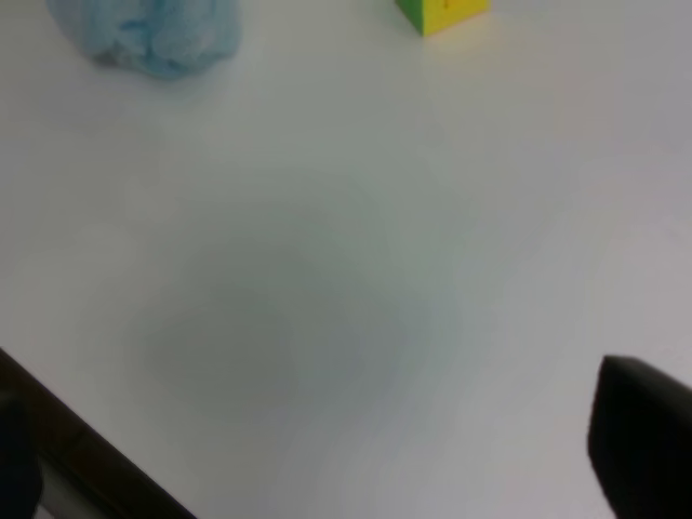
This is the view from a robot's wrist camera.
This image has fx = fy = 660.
> What distance separates point <308, 63> from the camera?
45.0 cm
> the depth at point <292, 381>?
36.1 cm
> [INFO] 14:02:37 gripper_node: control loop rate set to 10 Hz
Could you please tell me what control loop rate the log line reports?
The log line reports a control loop rate of 10 Hz.
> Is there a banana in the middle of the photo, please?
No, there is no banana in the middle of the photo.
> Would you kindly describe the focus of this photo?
Soft and somewhat blurry.
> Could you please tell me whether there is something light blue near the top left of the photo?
Yes, there is a light blue, crumpled-looking object near the top left.
